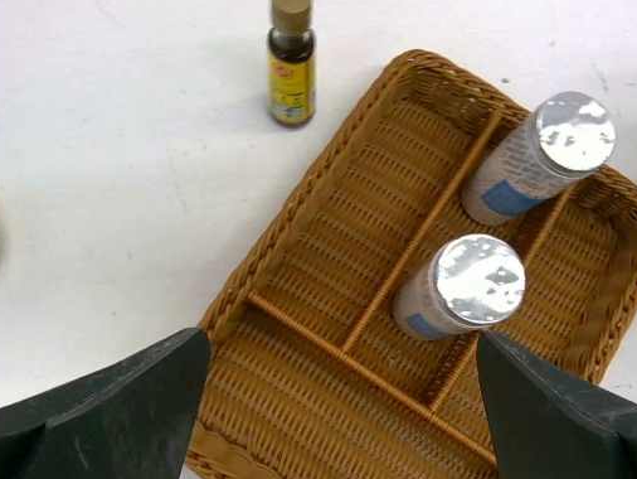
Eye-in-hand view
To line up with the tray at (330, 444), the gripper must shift left.
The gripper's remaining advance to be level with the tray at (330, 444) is 8.0 cm.
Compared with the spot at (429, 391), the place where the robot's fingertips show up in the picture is higher.
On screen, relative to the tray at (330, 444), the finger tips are higher.
